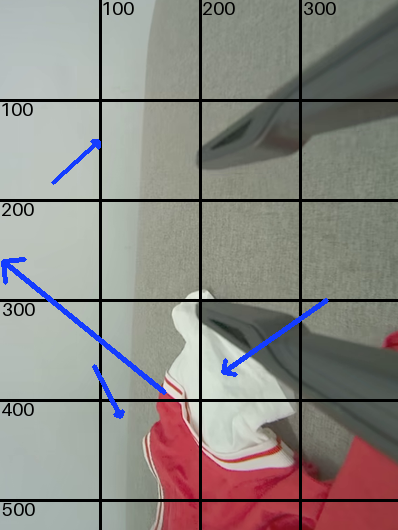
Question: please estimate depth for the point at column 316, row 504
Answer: Approximately 0.186 m.

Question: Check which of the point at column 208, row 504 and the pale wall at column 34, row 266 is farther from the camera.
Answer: The pale wall at column 34, row 266.

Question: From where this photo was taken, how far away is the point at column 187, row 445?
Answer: Approximately 0.293 m.

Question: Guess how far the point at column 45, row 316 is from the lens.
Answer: Approximately 0.527 m.

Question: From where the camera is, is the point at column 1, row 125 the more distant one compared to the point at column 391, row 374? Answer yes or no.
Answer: Yes.

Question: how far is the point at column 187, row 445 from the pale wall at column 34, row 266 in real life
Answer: Approximately 0.360 m.

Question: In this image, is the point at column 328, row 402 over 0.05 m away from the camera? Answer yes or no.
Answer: Yes.

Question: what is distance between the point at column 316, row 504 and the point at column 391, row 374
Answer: Approximately 0.166 m.

